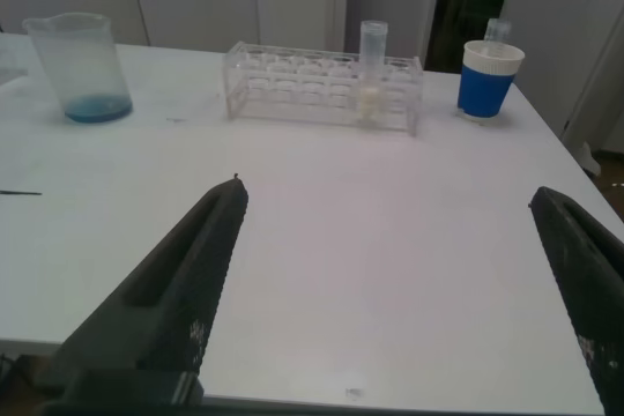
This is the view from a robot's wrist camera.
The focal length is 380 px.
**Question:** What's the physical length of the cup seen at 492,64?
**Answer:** about 0.093 m

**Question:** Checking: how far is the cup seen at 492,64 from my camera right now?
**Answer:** about 0.462 m

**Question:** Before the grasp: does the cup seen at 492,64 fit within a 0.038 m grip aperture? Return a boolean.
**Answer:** false

